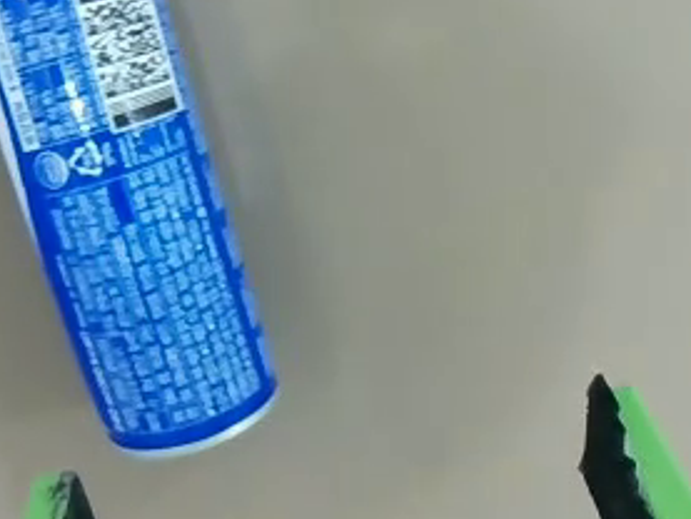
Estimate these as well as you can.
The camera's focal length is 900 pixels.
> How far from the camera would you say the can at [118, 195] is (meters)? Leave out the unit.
0.214
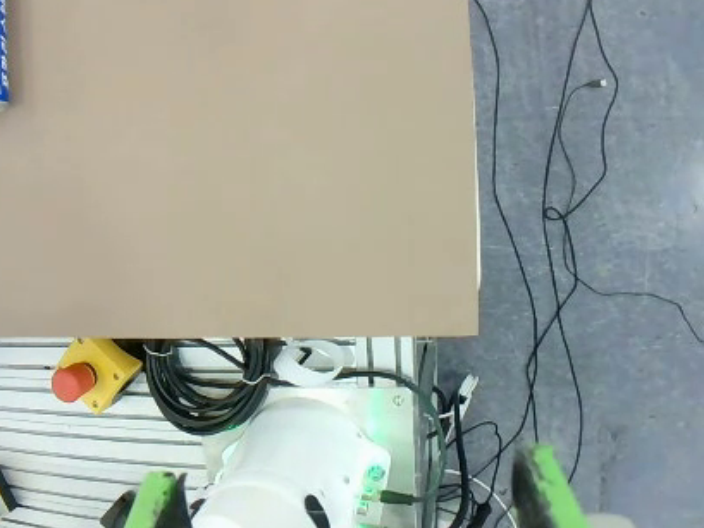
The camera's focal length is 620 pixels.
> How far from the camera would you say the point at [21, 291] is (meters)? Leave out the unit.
0.542
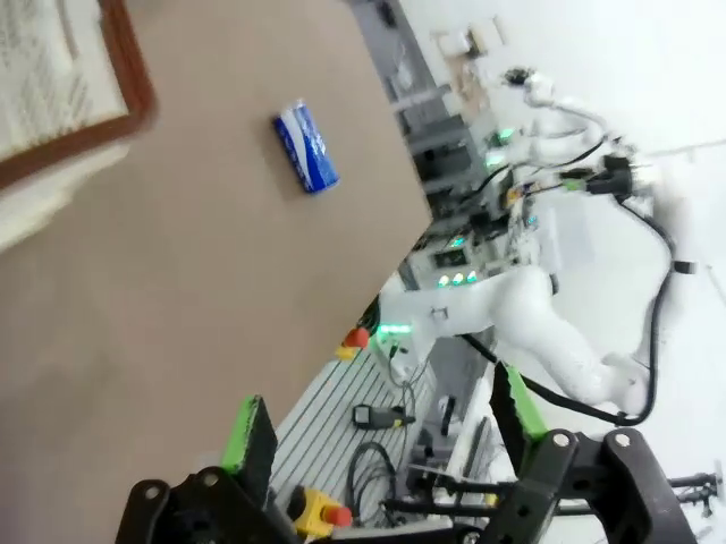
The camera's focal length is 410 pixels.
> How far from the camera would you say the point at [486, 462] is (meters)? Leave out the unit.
1.114
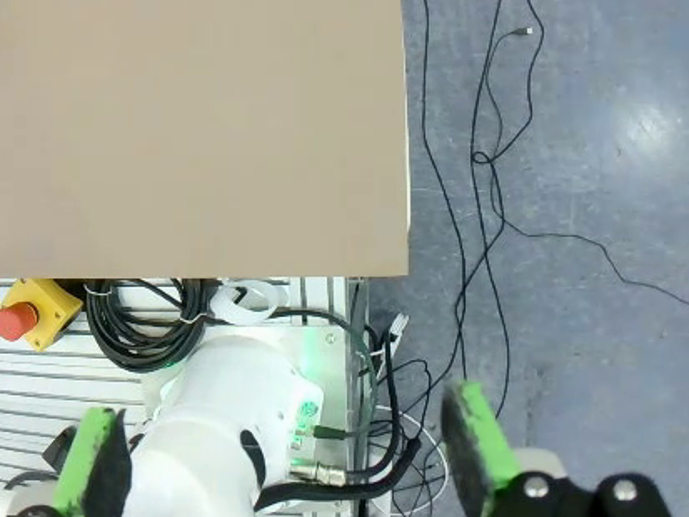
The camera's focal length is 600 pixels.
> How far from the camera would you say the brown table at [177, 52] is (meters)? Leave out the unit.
0.458
